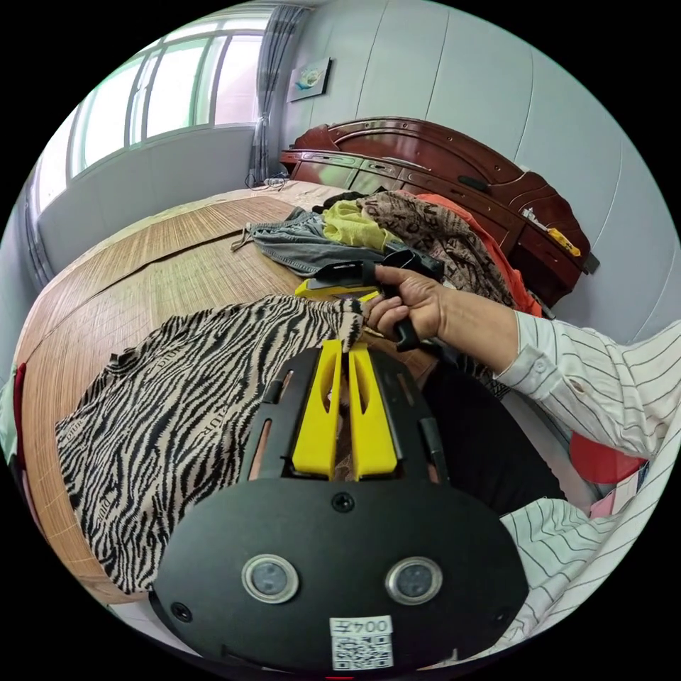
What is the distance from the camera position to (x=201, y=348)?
1.052ft

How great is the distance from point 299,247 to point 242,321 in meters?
0.254

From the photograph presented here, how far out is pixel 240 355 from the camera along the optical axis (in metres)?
0.321

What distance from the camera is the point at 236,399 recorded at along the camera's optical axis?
266 mm

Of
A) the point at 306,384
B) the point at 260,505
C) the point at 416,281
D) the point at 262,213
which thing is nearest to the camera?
the point at 260,505

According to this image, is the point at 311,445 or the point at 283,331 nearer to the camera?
the point at 311,445

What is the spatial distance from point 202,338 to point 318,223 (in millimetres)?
442

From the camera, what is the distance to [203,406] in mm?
249

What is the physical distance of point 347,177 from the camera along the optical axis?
1.082 meters

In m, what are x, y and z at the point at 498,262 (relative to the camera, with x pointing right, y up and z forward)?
(0.454, 0.250, 0.456)

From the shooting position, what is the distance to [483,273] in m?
0.421

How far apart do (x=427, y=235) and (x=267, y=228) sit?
515 millimetres

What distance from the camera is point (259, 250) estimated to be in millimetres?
595

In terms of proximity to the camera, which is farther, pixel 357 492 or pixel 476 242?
pixel 476 242

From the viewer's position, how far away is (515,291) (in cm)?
48.8

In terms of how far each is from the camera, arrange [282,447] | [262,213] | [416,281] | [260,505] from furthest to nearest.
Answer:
[262,213]
[416,281]
[282,447]
[260,505]

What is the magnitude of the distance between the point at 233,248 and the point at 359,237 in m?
0.446

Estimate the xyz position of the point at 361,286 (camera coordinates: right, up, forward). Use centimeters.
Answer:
(2.1, 7.7, 24.8)

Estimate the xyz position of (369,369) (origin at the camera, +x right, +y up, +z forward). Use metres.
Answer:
(0.013, -0.012, 0.100)

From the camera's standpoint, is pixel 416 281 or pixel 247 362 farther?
pixel 247 362

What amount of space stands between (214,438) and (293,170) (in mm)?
2170

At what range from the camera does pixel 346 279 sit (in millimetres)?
254

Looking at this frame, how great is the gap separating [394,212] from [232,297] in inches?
18.06
